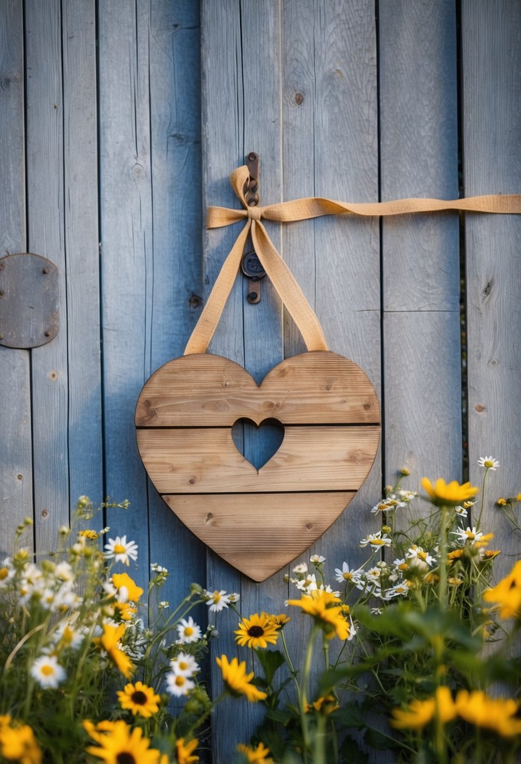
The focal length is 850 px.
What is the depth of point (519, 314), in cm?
117.2
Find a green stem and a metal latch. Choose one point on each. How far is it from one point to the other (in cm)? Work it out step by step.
Green stem: pixel (305, 688), depth ≈ 82.6 cm
Metal latch: pixel (250, 254), depth ≈ 115.3 cm
Gap across the image ≈ 47.5 cm
Depth gap = 115.3 - 82.6 = 32.7 cm
Distance = √(gap across the image² + depth gap²) = √(47.5² + 32.7²) = 57.7 cm
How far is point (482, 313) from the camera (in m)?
1.171
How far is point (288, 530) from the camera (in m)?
1.104
